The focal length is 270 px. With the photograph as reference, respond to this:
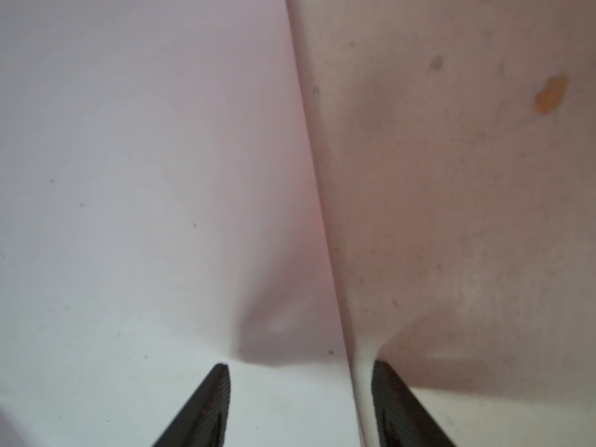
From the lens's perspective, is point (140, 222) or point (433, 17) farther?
point (140, 222)

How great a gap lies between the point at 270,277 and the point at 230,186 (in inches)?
1.29

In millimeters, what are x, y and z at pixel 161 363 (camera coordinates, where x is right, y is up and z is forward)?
(-60, -58, 117)

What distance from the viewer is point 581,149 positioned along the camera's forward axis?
65 mm

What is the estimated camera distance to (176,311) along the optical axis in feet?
0.350

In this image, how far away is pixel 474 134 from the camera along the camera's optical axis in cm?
6.9

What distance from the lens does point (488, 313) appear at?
0.270 ft

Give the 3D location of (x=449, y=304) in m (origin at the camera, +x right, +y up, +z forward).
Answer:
(0.048, -0.024, 0.084)

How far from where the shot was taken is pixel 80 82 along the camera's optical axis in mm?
84

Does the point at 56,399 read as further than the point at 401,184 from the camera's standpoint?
Yes

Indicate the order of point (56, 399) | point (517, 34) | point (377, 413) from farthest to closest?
point (56, 399) > point (377, 413) > point (517, 34)

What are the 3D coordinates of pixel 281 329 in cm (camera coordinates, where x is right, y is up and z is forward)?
(-0.6, -3.8, 10.1)

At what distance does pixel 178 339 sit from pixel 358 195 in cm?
9.2

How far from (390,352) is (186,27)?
0.114 metres

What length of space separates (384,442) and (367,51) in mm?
107

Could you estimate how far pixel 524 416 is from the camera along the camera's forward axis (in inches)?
3.52

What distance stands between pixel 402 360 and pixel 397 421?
0.082 ft

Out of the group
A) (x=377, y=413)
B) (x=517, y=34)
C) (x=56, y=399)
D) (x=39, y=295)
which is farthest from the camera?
(x=56, y=399)

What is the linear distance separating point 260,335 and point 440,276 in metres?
0.068

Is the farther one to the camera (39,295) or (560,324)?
(39,295)

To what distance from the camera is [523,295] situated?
78mm

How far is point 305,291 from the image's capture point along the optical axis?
0.094 m

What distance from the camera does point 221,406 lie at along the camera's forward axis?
84 millimetres
